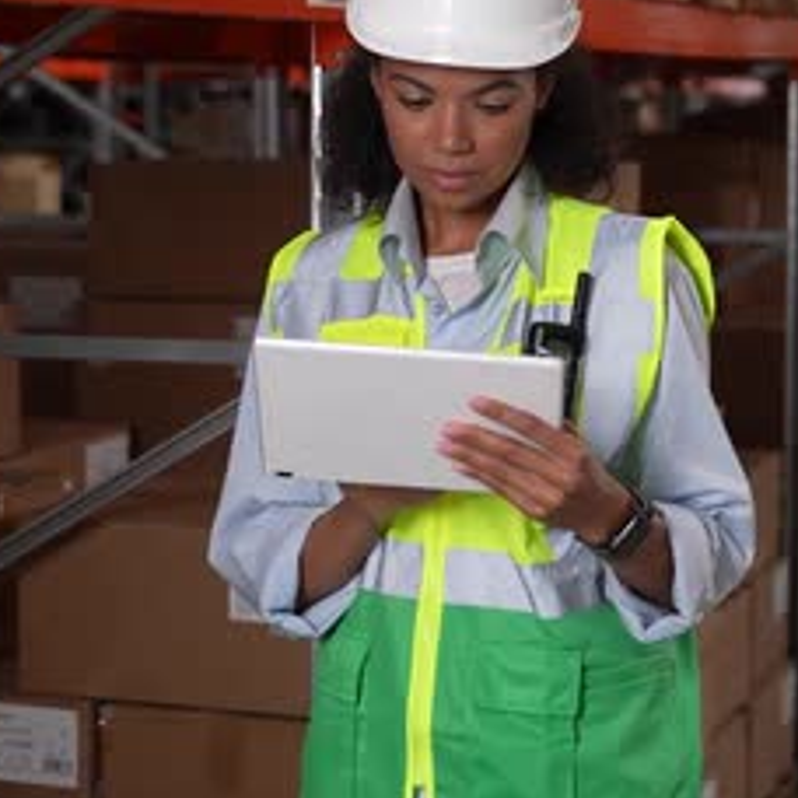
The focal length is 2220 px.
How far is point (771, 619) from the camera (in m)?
5.180
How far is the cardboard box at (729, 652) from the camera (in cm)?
467.2
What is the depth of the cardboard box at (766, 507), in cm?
503.5
